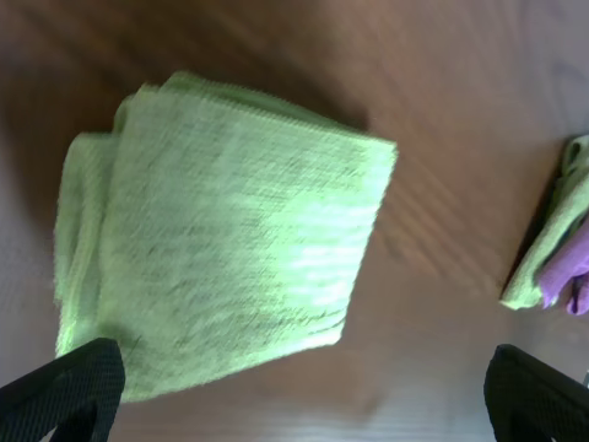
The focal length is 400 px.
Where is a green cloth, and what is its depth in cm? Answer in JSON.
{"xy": [220, 200], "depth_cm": 15.1}
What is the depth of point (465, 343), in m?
0.437
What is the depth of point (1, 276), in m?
0.152
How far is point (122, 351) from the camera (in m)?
0.140
